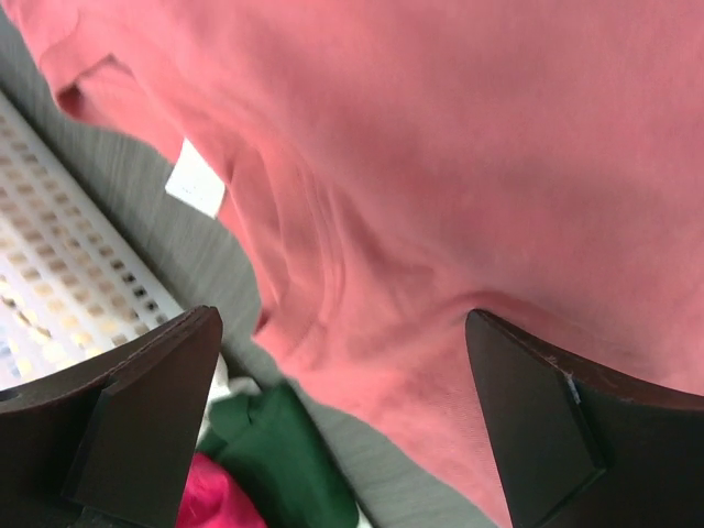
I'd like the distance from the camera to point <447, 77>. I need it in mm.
That's 118 millimetres.
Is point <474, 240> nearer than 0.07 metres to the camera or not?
No
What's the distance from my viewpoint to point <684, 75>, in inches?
Close to 3.7 inches.
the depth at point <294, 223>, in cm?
It's about 16.9 centimetres away.
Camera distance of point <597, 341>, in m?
The depth is 0.130 metres.
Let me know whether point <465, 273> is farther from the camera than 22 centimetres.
No
